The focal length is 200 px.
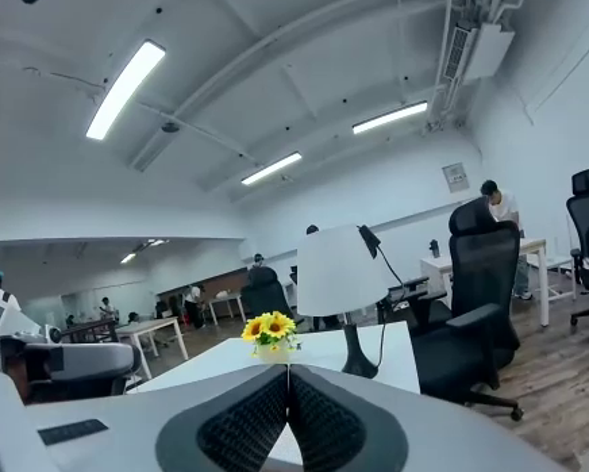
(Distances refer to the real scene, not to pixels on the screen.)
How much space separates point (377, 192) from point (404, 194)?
0.547 meters

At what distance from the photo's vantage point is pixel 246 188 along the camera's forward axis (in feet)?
16.684

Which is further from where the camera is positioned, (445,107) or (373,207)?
(373,207)

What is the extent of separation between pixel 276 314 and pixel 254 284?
1.062 m

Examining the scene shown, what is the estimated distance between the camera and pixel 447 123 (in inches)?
135.56

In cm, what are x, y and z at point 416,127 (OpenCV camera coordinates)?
(232.2, -212.8, 347.5)

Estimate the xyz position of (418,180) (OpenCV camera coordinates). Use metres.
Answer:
(2.453, -1.158, 3.767)

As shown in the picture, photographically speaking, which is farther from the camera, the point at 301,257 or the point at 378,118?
the point at 378,118

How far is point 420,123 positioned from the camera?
3.393 meters

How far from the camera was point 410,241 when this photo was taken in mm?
3880

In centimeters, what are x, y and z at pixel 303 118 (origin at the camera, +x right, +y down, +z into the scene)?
(16.0, -207.7, 344.1)

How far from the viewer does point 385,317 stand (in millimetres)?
1376

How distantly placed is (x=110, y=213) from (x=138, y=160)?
3.230 feet

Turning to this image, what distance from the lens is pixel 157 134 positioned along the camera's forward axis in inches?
100.29

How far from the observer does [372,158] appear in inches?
163.97

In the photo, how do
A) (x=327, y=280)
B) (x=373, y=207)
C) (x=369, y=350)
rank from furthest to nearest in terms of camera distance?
(x=373, y=207), (x=369, y=350), (x=327, y=280)

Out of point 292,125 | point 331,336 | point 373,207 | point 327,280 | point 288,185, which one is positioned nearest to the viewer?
point 327,280

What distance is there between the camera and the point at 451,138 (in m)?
3.425

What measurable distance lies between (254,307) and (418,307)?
3.825 ft

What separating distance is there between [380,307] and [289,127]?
11.193 feet

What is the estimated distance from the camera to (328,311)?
1.246 feet

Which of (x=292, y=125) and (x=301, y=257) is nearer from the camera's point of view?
(x=301, y=257)

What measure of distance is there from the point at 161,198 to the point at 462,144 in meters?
5.895
